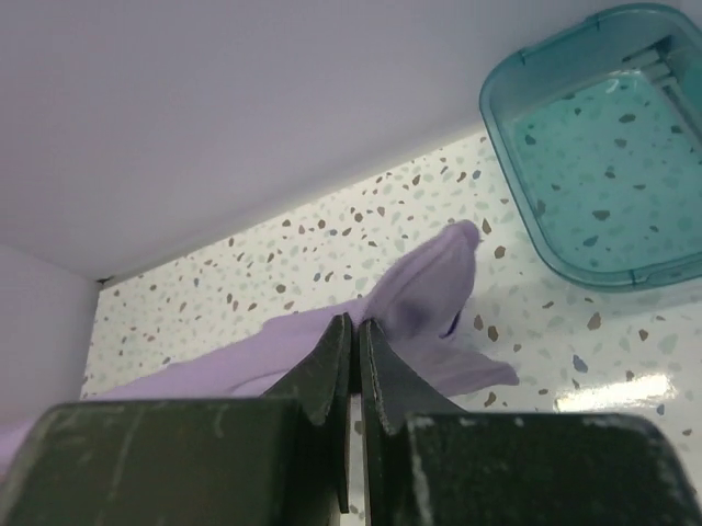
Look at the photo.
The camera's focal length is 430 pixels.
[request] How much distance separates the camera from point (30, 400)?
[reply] 80.6cm.
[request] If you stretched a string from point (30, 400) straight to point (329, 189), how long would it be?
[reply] 69.3cm.
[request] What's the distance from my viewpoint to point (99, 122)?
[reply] 61.7cm.
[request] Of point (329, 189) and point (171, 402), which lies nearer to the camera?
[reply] Point (171, 402).
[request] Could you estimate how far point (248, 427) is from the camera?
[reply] 3.2cm.
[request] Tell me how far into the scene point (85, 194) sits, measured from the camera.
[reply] 74.5cm.
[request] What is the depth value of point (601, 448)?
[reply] 3.1cm.
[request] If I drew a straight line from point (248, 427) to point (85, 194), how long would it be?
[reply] 86.6cm.
